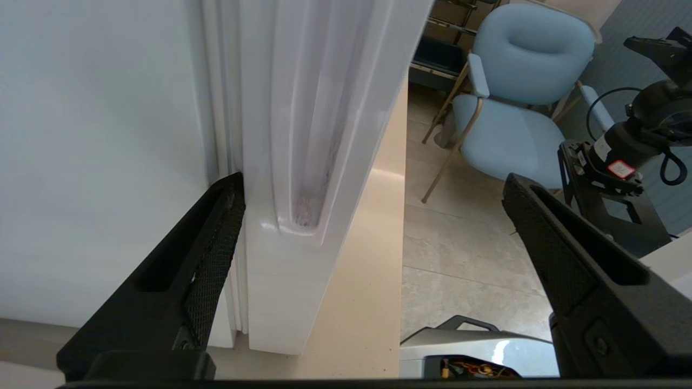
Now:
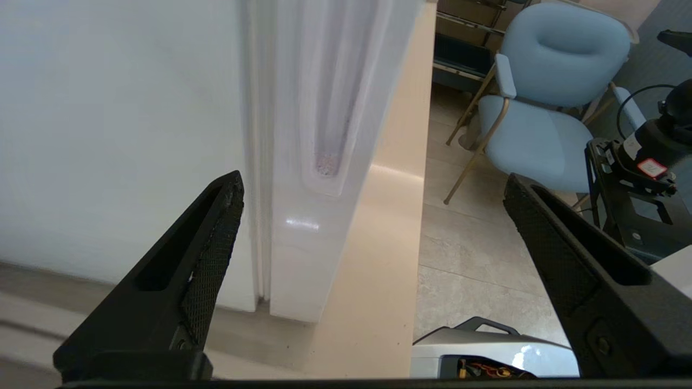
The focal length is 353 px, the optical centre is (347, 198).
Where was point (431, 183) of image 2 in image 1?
[410, 183]
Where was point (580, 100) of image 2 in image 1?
[549, 98]
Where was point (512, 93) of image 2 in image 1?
[486, 92]
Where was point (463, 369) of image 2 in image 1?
[445, 369]
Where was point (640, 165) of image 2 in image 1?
[610, 167]
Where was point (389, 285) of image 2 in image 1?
[374, 305]
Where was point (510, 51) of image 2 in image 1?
[482, 50]
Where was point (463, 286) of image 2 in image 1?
[443, 284]
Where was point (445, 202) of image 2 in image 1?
[423, 201]
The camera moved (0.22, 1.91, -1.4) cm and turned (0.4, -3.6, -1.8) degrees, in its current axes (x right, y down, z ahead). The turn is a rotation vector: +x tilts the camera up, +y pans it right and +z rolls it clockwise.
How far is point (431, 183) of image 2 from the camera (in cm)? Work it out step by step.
In image 1: (410, 183)
Lens distortion: small
Without the rotation = (410, 183) rotated by (-0.4, 3.6, 1.8) degrees = (434, 188)
Parallax in y = 188 - 183 = 5 px, too small to triangulate
Depth ~ 183.4 cm
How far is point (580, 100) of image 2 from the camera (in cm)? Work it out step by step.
In image 1: (549, 98)
Lens distortion: small
Without the rotation = (549, 98) rotated by (-0.4, 3.6, 1.8) degrees = (582, 104)
Parallax in y = 104 - 100 = 4 px, too small to triangulate
Depth ~ 156.6 cm
